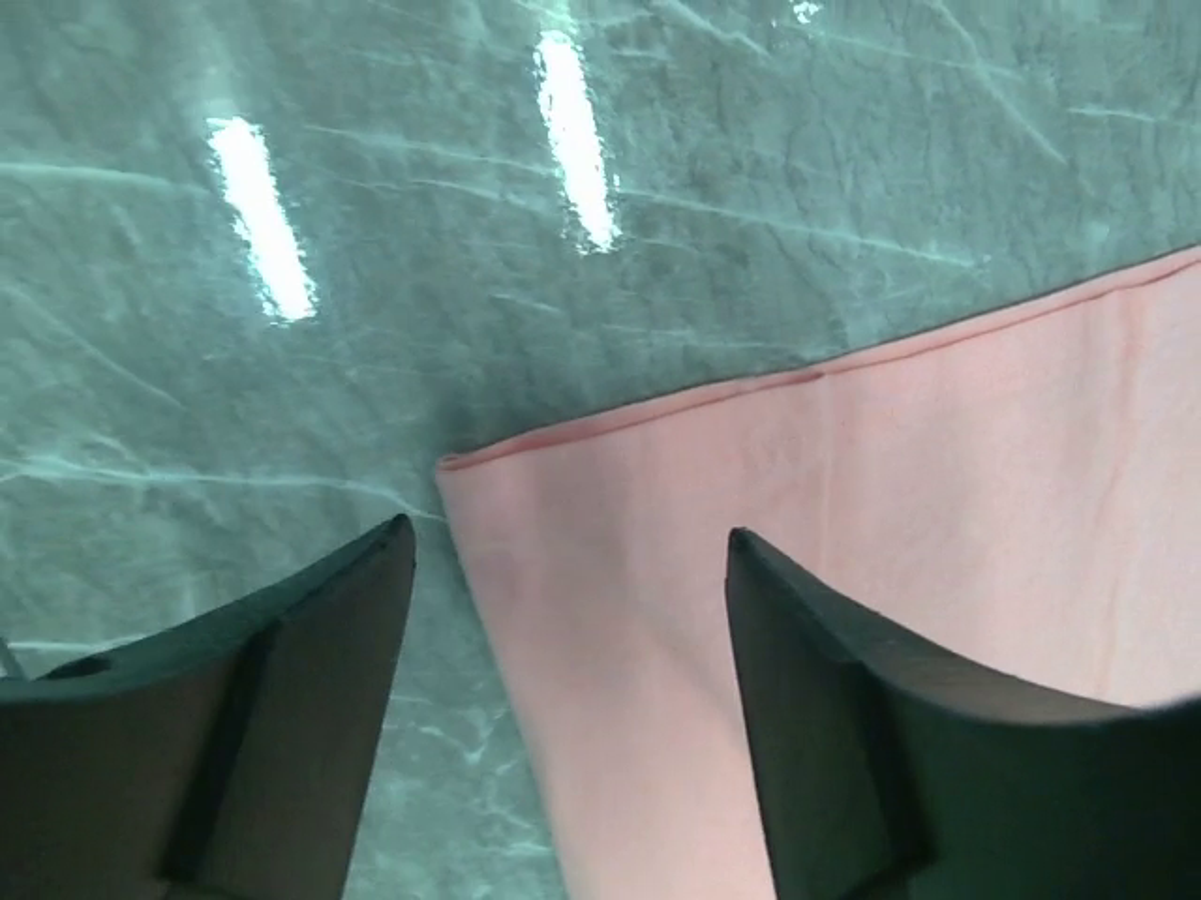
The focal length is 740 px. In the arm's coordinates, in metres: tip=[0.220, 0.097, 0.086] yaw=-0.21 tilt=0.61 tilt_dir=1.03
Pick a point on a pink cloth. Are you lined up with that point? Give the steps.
Pink cloth: pixel (986, 477)
Spot straight below the gripper: (523, 437)
Offset right in the picture ≈ 0.160 m
Offset up in the picture ≈ -0.021 m
Picture right, in the arm's axes = (cos(yaw), sin(yaw)) = (cos(-0.21), sin(-0.21)) = (0.978, -0.208)
Picture up, in the arm's axes = (-sin(yaw), cos(yaw)) = (0.208, 0.978)
Move = offset right × picture right + offset up × picture up = 0.160 × (0.978, -0.208) + (-0.021) × (0.208, 0.978) = (0.152, -0.054) m
Goal = tip + move = (0.220, 0.097) + (0.152, -0.054) = (0.372, 0.043) m
Distance to move = √(0.152² + (-0.054)²) = 0.161 m
Lined up (within 0.02 m)? 0.161 ≥ 0.02, so no
